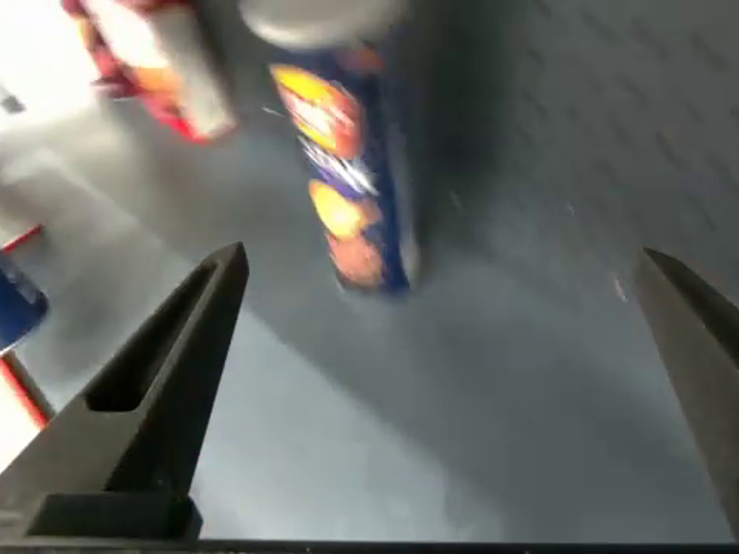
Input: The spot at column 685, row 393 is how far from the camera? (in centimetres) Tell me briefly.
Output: 9.6 cm from the camera.
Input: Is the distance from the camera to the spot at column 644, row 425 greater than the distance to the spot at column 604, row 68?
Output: Yes
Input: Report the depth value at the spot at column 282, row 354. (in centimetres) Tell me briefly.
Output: It's 38.0 cm away.
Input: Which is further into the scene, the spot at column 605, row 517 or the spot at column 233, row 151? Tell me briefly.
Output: It would be the spot at column 233, row 151.
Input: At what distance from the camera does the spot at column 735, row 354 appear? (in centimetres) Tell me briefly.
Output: I'd estimate 8.2 cm.
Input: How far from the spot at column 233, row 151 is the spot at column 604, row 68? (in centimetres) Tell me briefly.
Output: About 39.0 cm.
